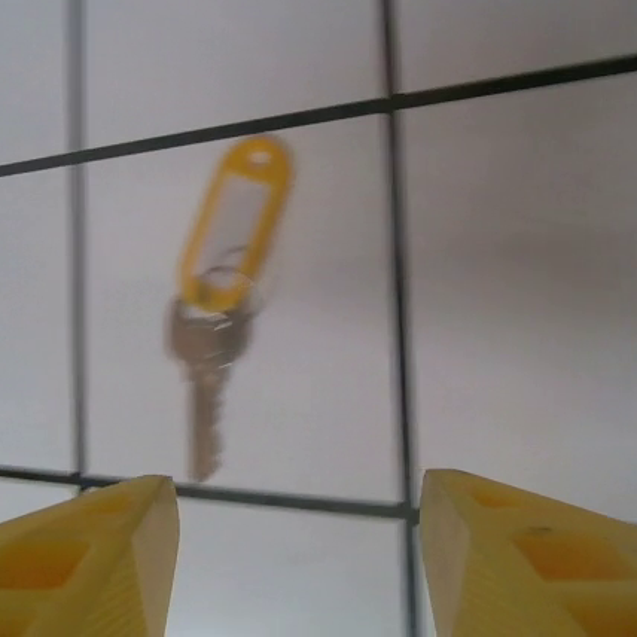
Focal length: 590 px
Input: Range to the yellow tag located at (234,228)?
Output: I'd estimate 0.160 m.
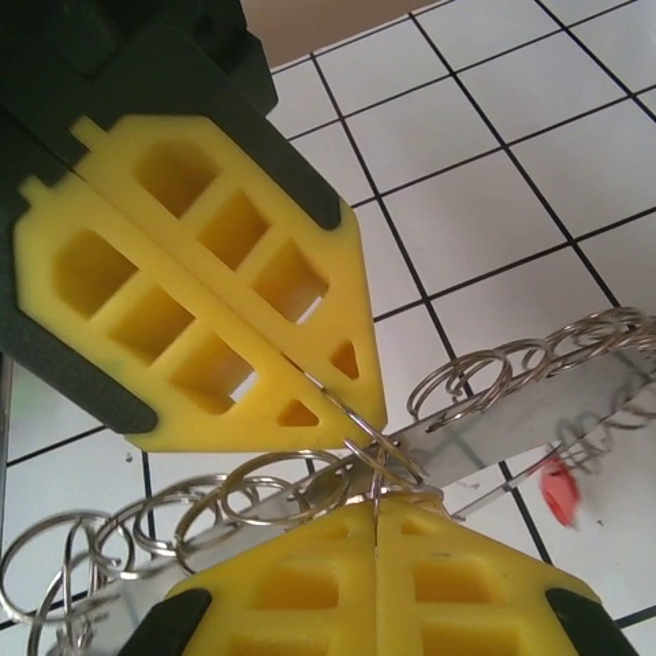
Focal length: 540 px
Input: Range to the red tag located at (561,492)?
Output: I'd estimate 0.270 m.
